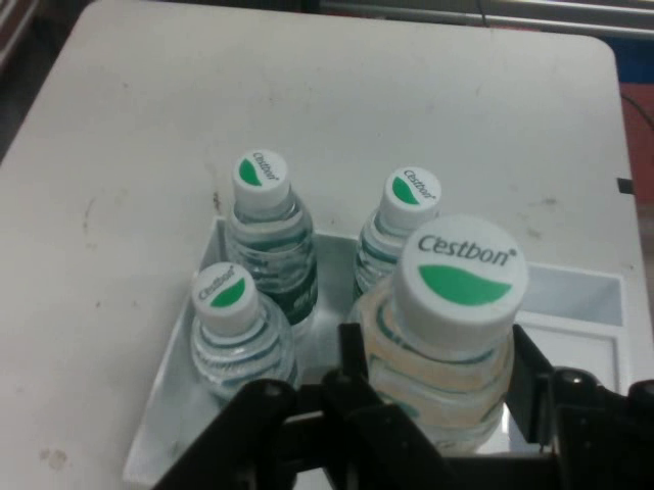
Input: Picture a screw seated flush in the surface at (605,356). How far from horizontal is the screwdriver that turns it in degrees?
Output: 89
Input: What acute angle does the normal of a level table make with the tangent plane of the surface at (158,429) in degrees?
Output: 1
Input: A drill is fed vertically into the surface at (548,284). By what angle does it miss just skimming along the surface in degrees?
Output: 8
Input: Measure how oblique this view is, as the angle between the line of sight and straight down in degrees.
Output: 32
